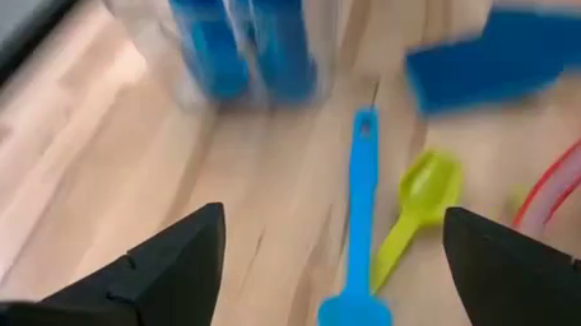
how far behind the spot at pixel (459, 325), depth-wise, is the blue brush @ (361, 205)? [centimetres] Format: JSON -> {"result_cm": 4.3}
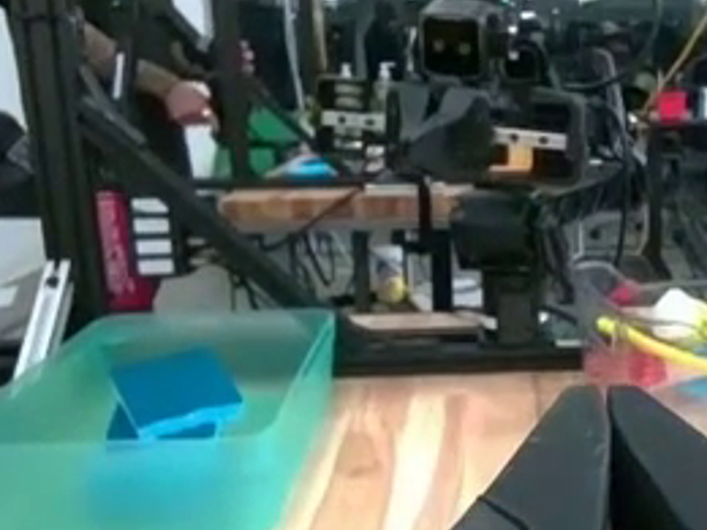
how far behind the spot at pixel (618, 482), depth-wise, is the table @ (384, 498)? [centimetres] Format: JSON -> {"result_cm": 46.2}
